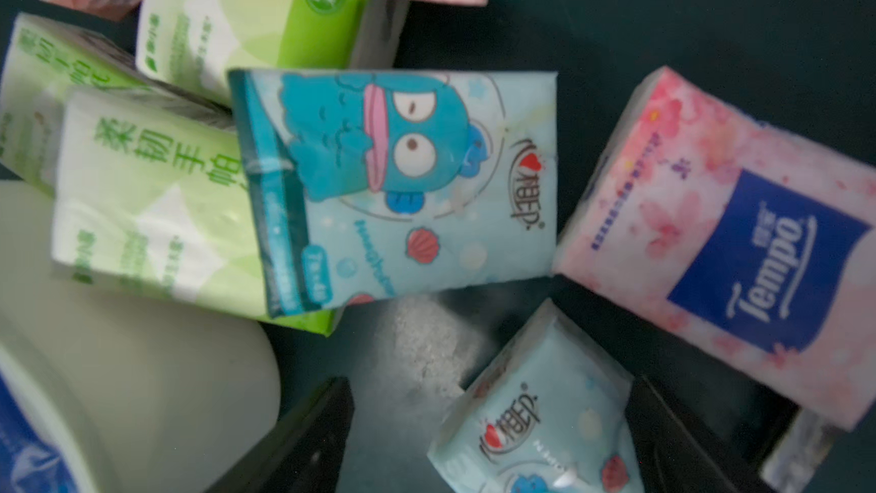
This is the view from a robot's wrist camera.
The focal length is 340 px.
Operator: If the pink blossom-patterned tissue pack at (781, 253) is dragged toward the light blue soft tissue pack at (402, 168), which side of the pink blossom-patterned tissue pack at (781, 253) trails, left or right?
Robot: right
Operator: If a robot mixed up left and right and fetched what it thought was the right one of the light blue soft tissue pack at (402, 168) and the pink blossom-patterned tissue pack at (781, 253) in this image, which would it bring, the light blue soft tissue pack at (402, 168) or the pink blossom-patterned tissue pack at (781, 253)?
Robot: the light blue soft tissue pack
Operator: In image coordinates where y increases downward, which object has the smaller y value: the light blue soft tissue pack at (402, 168) or the pink blossom-patterned tissue pack at (781, 253)?
Robot: the light blue soft tissue pack
